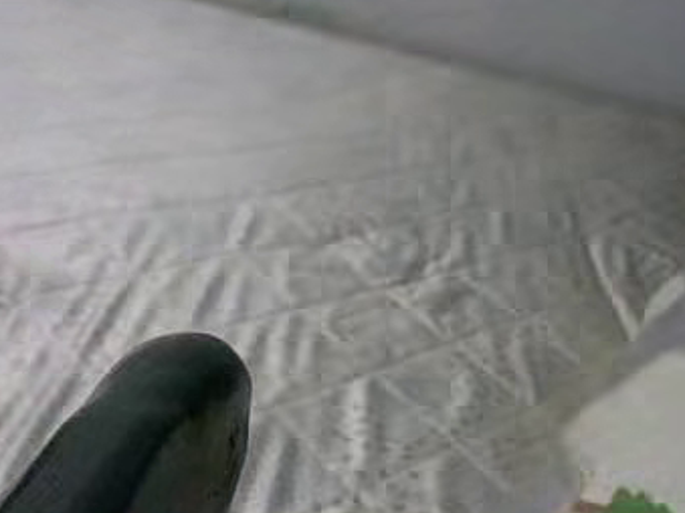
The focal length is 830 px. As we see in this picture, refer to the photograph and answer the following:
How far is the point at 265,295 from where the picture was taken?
2.310ft

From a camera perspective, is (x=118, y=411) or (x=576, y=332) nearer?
(x=118, y=411)

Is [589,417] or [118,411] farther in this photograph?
[589,417]

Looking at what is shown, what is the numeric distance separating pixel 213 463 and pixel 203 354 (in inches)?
0.49

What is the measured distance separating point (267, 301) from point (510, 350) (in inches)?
8.26

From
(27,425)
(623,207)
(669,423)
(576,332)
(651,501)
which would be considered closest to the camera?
(651,501)

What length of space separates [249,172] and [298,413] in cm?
36.1

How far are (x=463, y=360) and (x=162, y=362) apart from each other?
1.977ft

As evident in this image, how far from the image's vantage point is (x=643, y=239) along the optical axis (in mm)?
929

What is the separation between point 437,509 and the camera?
0.530m

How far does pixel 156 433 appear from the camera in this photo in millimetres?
77

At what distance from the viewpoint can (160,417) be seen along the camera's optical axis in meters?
0.079

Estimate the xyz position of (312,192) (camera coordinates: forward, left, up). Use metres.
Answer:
(0.872, 0.027, 0.063)

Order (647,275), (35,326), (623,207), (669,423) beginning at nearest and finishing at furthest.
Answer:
(669,423)
(35,326)
(647,275)
(623,207)

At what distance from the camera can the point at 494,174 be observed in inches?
39.21

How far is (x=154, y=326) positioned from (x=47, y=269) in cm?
10.5

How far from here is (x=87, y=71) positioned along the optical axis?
1.020m

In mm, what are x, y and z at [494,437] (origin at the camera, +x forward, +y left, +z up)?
(600, -114, -136)

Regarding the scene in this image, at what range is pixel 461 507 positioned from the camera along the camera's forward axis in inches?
21.07

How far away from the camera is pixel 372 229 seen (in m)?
0.835

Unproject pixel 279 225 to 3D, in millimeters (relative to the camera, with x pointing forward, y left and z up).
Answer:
(809, 56, 28)

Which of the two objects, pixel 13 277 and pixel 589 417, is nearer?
pixel 589 417

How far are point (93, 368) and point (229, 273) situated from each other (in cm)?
16.2
